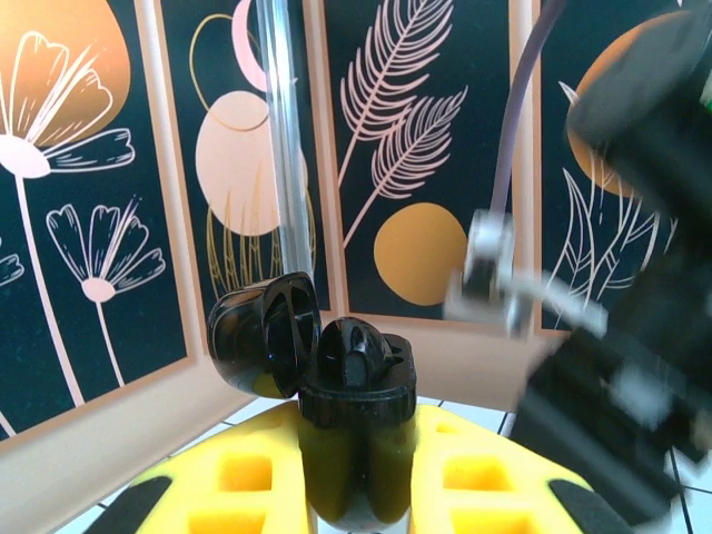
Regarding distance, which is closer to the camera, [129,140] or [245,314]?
[245,314]

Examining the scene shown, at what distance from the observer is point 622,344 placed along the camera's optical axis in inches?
6.58

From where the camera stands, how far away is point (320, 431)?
72 mm

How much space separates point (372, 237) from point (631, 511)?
0.674 metres

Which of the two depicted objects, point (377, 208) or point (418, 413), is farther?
point (377, 208)

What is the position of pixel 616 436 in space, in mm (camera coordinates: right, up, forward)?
(98, -62, 162)

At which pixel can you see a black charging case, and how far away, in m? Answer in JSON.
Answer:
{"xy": [356, 445], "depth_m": 0.071}

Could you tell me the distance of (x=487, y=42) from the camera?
643 mm

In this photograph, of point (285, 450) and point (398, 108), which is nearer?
point (285, 450)

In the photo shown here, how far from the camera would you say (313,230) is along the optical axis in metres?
0.867

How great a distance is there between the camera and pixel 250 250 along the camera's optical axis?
2.595ft

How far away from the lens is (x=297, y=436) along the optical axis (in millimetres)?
76

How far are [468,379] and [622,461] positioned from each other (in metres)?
0.622

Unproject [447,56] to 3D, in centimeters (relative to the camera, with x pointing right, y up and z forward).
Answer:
(14.5, 32.9, 67.5)

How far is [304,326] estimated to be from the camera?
0.306 feet

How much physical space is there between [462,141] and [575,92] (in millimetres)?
168

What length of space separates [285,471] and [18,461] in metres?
0.577

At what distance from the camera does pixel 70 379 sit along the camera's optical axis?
52.6 cm
